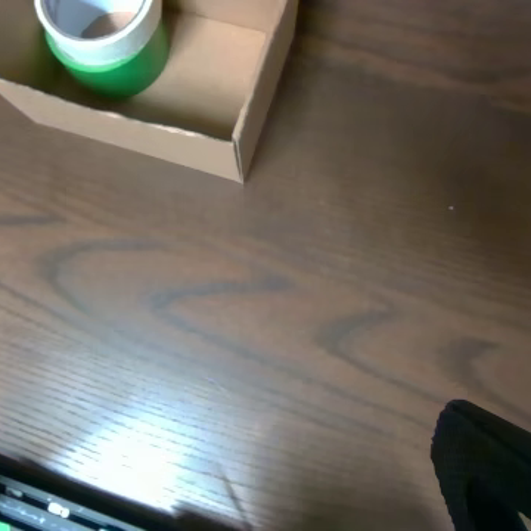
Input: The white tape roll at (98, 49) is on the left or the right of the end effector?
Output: left
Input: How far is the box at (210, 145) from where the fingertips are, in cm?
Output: 24.1
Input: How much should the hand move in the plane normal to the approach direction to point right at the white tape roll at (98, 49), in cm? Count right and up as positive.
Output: -7.0, 6.9
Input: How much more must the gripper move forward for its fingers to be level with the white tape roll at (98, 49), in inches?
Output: 10.4
